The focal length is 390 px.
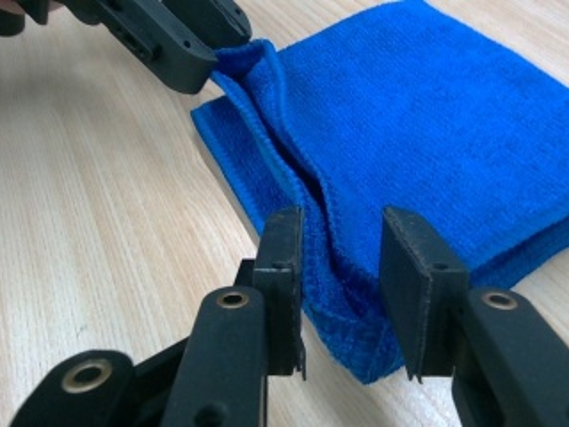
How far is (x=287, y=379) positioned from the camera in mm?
130

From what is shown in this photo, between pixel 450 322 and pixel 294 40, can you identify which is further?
pixel 294 40

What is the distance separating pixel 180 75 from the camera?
5.77 inches

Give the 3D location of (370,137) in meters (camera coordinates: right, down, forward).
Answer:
(0.035, -0.031, 0.156)

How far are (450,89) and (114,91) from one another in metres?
0.187

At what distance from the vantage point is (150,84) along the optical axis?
9.15 inches

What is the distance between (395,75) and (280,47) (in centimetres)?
9.4

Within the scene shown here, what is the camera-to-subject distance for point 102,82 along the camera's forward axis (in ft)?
0.785

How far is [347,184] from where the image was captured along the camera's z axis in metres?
0.147

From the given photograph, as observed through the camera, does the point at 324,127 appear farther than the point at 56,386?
Yes

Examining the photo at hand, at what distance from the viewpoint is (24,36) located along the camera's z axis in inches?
11.14

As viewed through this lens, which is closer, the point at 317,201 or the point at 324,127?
the point at 317,201

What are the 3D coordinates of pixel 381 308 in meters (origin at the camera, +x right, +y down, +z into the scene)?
(0.025, 0.025, 0.099)

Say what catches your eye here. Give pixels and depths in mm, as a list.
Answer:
- cloth [468, 125]: 146 mm

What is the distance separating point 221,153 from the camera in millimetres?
177

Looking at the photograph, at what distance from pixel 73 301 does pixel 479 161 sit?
16.5 cm

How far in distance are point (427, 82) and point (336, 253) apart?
99 millimetres

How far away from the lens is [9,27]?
221 mm
